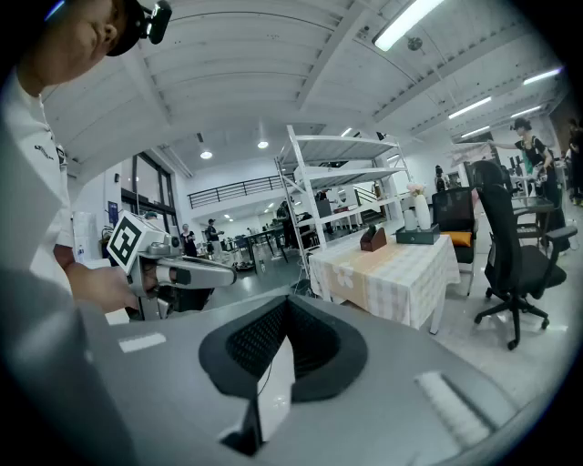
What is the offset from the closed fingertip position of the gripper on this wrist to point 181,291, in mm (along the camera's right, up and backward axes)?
(-151, -41, -55)

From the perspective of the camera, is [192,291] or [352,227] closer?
[192,291]

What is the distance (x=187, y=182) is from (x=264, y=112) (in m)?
6.323

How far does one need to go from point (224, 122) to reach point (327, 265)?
7.624 ft

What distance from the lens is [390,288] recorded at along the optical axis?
0.437 meters

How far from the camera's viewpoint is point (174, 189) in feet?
15.916

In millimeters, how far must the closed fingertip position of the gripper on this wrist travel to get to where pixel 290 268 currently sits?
2437

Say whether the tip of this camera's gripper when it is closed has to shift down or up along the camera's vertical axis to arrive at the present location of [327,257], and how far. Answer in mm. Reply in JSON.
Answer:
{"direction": "down", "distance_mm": 162}

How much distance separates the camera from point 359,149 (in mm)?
1788

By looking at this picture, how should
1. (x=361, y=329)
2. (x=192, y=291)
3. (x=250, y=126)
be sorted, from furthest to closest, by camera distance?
(x=250, y=126) → (x=192, y=291) → (x=361, y=329)

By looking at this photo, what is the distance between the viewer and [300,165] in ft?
3.950

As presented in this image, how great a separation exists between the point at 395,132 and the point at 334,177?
127.54 inches

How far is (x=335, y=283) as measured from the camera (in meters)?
0.818

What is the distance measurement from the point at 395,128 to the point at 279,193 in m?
5.051

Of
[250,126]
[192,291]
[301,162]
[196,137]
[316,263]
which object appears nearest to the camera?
[192,291]

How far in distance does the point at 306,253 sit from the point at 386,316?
1294 millimetres

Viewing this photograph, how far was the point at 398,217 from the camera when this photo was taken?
221.5 centimetres

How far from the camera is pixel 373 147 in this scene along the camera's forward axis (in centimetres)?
177.8

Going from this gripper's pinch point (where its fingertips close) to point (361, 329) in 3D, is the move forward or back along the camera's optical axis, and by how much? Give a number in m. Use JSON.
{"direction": "back", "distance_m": 0.059}

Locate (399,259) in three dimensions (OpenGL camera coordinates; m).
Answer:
(0.541, -0.157, -0.560)

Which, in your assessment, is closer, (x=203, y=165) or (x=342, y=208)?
(x=342, y=208)

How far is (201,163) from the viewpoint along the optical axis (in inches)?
214.58

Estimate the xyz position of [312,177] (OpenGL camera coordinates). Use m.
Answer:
(0.223, 0.475, -1.230)

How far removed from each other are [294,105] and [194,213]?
642.5cm

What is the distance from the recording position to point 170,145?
11.410 feet

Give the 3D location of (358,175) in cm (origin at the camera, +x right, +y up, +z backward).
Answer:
(94.4, 71.6, -168.9)

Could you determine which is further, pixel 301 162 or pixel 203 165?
pixel 203 165
